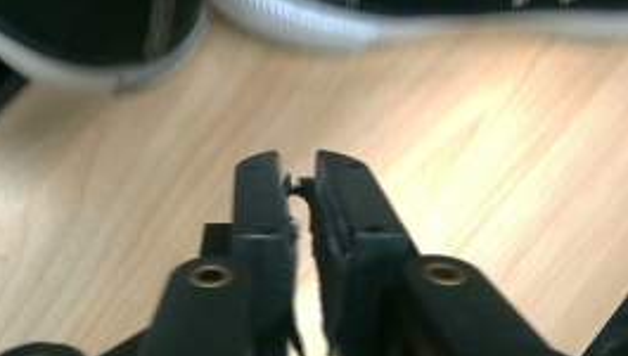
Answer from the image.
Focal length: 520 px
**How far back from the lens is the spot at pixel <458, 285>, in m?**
0.076 m

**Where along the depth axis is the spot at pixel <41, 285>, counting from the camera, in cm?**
22.9 cm

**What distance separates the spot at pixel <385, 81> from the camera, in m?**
0.278 m

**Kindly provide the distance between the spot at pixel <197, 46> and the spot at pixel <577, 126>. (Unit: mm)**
208 mm

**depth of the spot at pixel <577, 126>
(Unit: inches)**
11.6 in

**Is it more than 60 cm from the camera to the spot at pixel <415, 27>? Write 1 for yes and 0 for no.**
0

